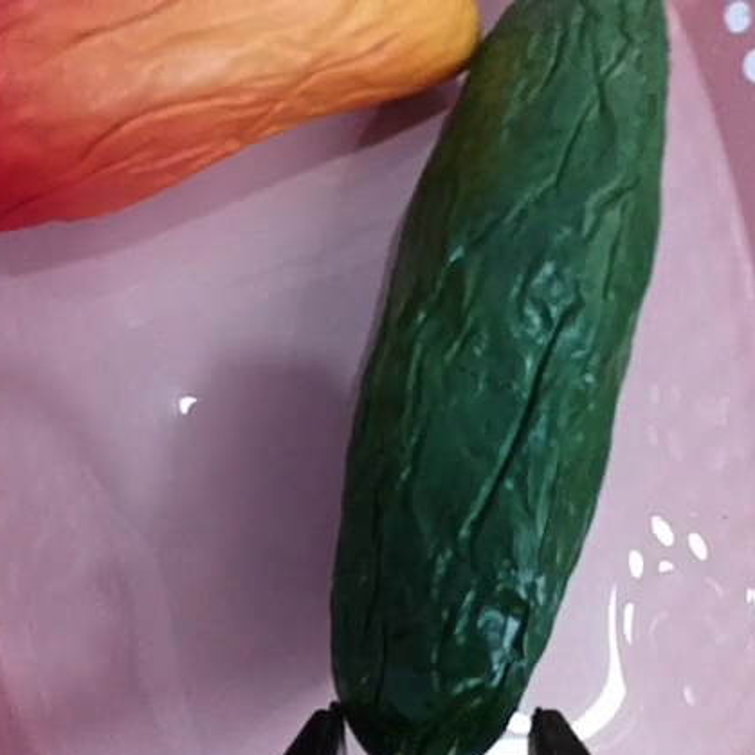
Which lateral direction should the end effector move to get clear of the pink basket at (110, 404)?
Right
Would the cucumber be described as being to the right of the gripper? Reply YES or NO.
YES
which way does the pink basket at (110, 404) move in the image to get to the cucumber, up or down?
Up
